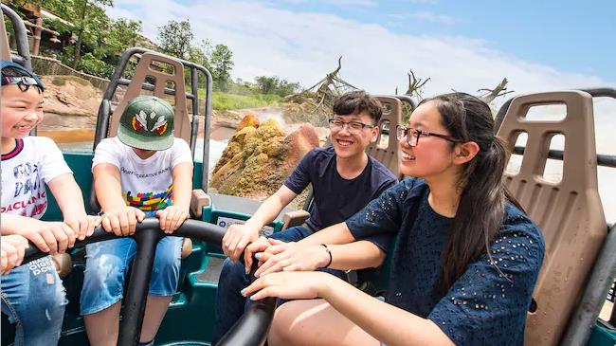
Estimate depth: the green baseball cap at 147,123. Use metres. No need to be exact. 1.71 m.
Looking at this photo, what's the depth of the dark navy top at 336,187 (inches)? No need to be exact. 76 in.
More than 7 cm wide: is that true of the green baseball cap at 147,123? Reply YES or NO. YES.
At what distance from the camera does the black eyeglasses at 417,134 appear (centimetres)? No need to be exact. 131 cm.
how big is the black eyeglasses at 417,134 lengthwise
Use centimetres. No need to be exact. 15 cm.
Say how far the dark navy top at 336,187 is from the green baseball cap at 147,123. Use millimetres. 641 mm.
